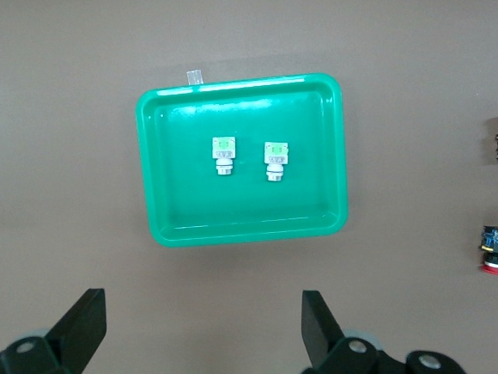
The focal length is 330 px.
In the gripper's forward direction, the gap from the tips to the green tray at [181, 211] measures 16in.
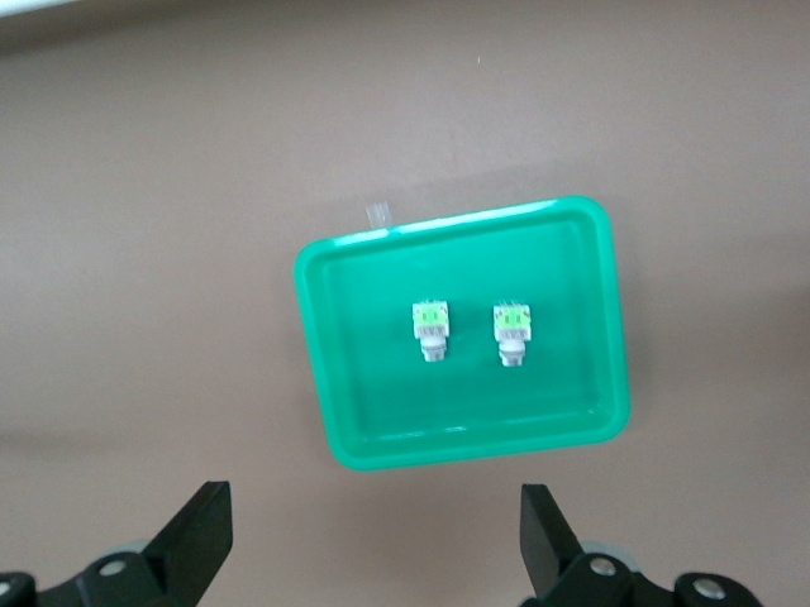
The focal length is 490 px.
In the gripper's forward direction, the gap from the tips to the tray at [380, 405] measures 16in.
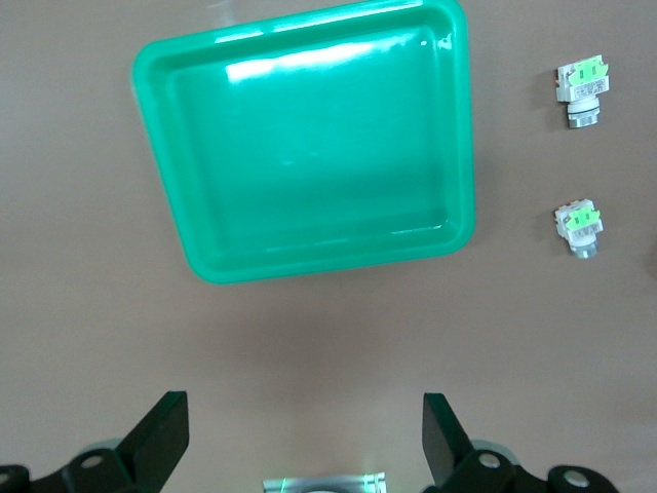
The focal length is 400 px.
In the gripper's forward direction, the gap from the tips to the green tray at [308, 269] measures 12in.
